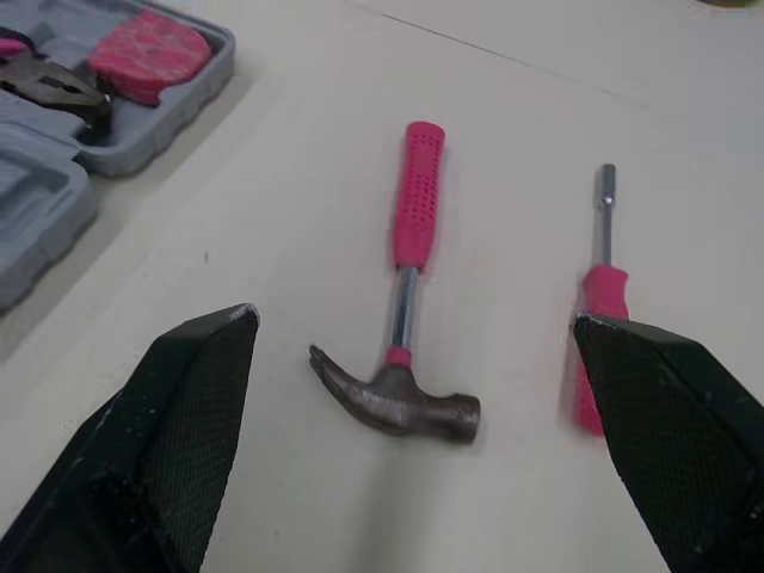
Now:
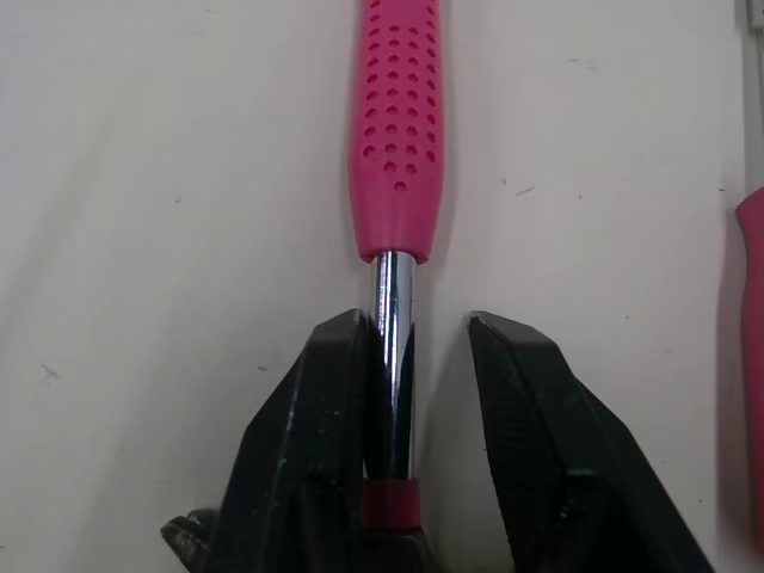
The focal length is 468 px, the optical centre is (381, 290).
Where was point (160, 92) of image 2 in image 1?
[331, 181]
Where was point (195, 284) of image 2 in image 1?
[343, 265]
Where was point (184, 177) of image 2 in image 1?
[341, 219]
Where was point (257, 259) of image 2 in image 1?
[372, 259]
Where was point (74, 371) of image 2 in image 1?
[286, 291]
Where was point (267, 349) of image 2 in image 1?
[375, 296]
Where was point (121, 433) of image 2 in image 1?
[305, 320]
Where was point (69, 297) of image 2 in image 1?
[285, 261]
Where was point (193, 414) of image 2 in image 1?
[339, 317]
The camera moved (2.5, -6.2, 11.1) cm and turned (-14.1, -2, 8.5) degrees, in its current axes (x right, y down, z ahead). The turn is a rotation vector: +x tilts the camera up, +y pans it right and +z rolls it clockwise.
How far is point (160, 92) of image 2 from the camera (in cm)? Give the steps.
Same point in image 1: (331, 181)
Lens distortion: small
Without the rotation = (331, 181) rotated by (14.1, 2, -8.5) degrees = (318, 59)
Shift in x = 318 − 160 = 158 px
Pixels from centre = 318 − 381 = -63 px
Depth = (focal length × move right − pixels from centre × move ahead) ÷ shift = (468 × 2.5 − (-63) × 11.1) ÷ 158 = (1170 − (-699.3)) ÷ 158 = 1869.3 ÷ 158 = 11.8 cm
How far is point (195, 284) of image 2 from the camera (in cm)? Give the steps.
Same point in image 1: (343, 265)
Lens distortion: small
Without the rotation = (343, 265) rotated by (14.1, 2, -8.5) degrees = (346, 151)
Shift in x = 346 − 195 = 151 px
Pixels from centre = 346 − 381 = -35 px
Depth = (focal length × move right − pixels from centre × move ahead) ÷ shift = (468 × 2.5 − (-35) × 11.1) ÷ 151 = (1170 − (-388.5)) ÷ 151 = 1558.5 ÷ 151 = 10.3 cm
